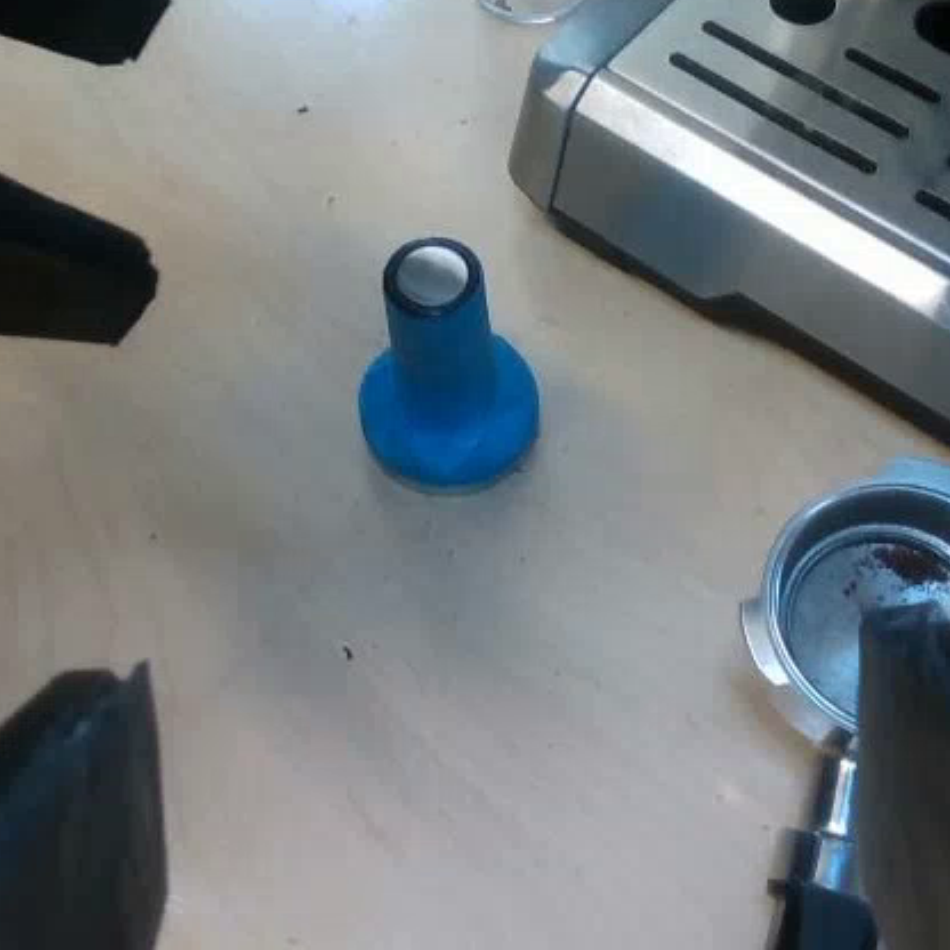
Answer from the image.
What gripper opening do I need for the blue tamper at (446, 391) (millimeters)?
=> About 44 millimeters across.
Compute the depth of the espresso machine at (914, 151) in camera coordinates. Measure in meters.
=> I'd say 0.369 meters.
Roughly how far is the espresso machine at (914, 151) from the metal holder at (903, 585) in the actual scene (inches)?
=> It's about 4.8 inches.
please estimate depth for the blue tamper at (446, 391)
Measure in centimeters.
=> It's roughly 36.2 centimeters from the lens.
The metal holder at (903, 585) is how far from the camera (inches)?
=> 12.6 inches or so.
